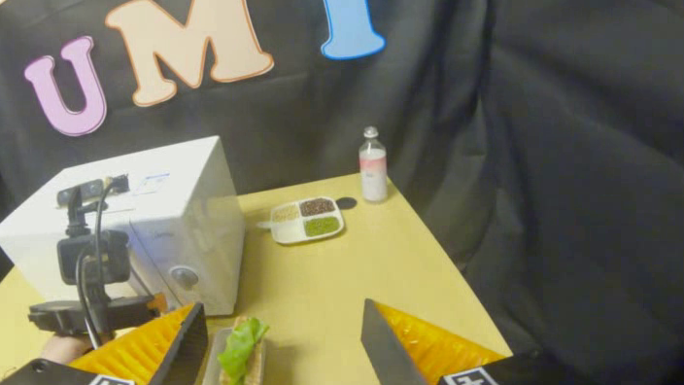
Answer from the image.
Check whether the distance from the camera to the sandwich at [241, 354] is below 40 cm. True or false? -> true
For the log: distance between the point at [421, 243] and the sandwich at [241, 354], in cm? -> The distance is about 41.8 cm.
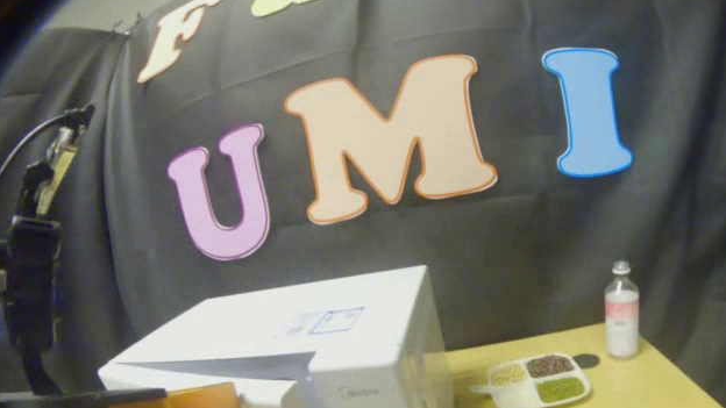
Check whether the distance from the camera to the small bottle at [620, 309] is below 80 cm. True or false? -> true
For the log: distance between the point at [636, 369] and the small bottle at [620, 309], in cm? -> The distance is about 12.2 cm.
